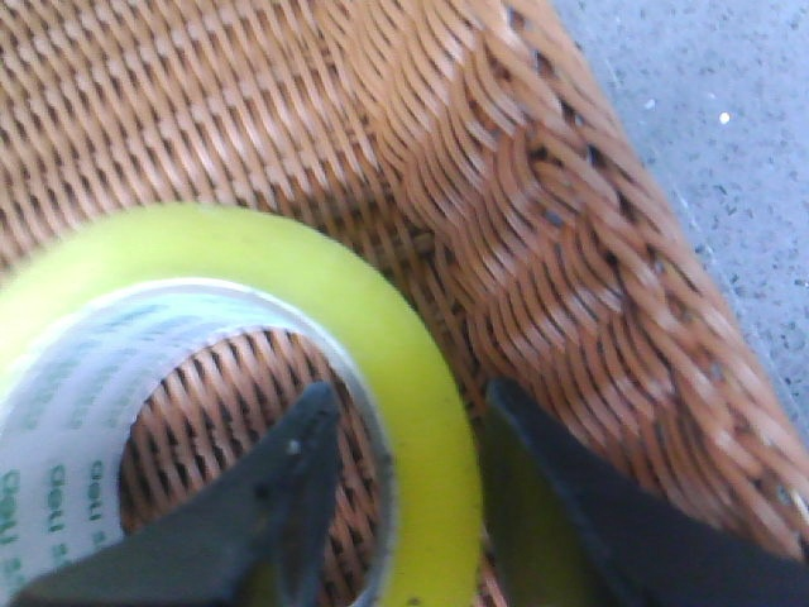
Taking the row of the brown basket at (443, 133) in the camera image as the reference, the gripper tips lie below it.
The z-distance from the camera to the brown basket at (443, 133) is 15.2 cm.
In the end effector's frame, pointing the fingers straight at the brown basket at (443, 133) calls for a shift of 1.0 cm to the right and 5.1 cm up.
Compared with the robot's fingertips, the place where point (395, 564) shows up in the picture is lower.
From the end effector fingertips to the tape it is 5.7 cm.
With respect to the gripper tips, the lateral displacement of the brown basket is 1.0 cm to the right.
